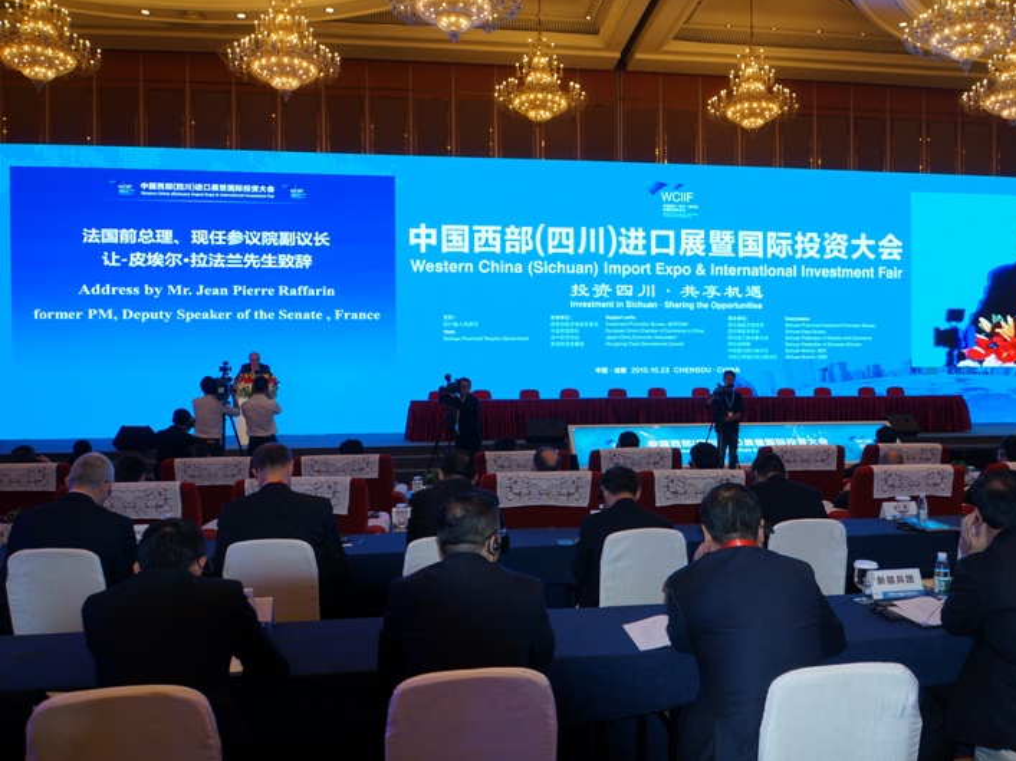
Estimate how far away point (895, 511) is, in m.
5.344
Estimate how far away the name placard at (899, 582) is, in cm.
366.0
